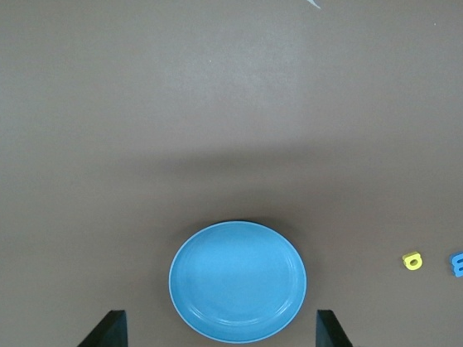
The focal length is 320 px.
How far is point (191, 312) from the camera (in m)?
0.48
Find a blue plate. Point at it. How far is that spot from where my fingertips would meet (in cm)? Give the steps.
Where the fingertips would meet: pixel (222, 317), depth ≈ 16.4 cm
Blue plate: pixel (237, 278), depth ≈ 47.9 cm
Forward = object depth − fingertip depth = 47.9 − 16.4 = 31.5 cm
Right of the fingertips ≈ 0.2 cm
Down from the fingertips ≈ 6.1 cm
Distance = √(forward² + right² + down²) = √(31.5² + 0.2² + 6.1²) = 32.1 cm
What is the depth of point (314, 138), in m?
0.43
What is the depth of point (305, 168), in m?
0.44
